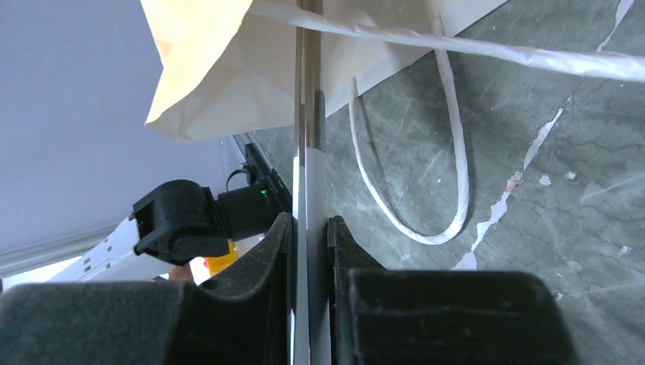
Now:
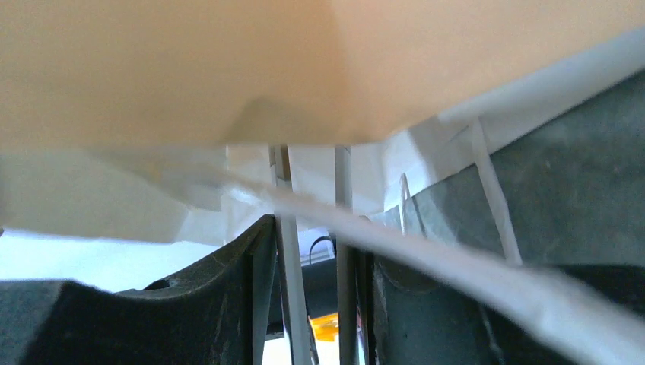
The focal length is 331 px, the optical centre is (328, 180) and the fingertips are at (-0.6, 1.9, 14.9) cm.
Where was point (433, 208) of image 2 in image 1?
[384, 96]
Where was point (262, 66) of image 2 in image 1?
out of view
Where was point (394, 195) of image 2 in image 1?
[341, 97]
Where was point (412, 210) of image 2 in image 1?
[359, 105]
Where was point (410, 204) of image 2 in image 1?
[357, 101]
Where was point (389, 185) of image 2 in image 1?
[334, 92]
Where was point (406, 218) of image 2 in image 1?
[354, 114]
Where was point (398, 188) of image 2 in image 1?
[347, 89]
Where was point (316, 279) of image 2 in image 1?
[234, 203]
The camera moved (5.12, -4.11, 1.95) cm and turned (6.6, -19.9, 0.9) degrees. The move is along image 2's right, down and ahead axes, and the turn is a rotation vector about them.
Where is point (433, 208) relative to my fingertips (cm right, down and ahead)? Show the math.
Same point in image 1: (384, 96)
Lens distortion: small
Corrected for the turn = (384, 96) rotated by (-6.6, 19.9, -0.9) degrees = (511, 126)
Shift in y = 126 - 208 = -82 px
Pixels from centre = 126 - 180 = -54 px
Depth = (focal length * move down - pixels from centre * move ahead) / shift = (331 * (-4.11) - (-54) * 1.95) / (-82) = (-1360.41 - (-105.3)) / (-82) = -1255.11 / (-82) = 15.3 cm
Right of the camera = (x - centre x) * depth / focal length = (433 - 328) * 15.3 / 331 = 4.9 cm
Down from the camera = (y - centre y) * depth / focal length = (208 - 180) * 15.3 / 331 = 1.3 cm
Offset = (right, down, depth) - fingertips = (4.9, 1.3, 15.3) - (-0.6, 1.9, 14.9) = (5.5, -0.6, 0.4) cm
If I closed now, would that point be between the fingertips? no
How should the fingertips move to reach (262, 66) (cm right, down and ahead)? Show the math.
Same point in image 1: out of view, so can't triangulate
Depth by eye ~ 9.5 cm
Right of the camera = (x - centre x) * depth / focal length = (262 - 328) * 9.5 / 331 = -1.9 cm
Down from the camera = (y - centre y) * depth / focal length = (66 - 180) * 9.5 / 331 = -3.3 cm
Offset = (right, down, depth) - fingertips = (-1.9, -3.3, 9.5) - (-0.6, 1.9, 14.9) = (-1.3, -5.2, -5.4) cm
If I closed now, would that point be between the fingertips? no
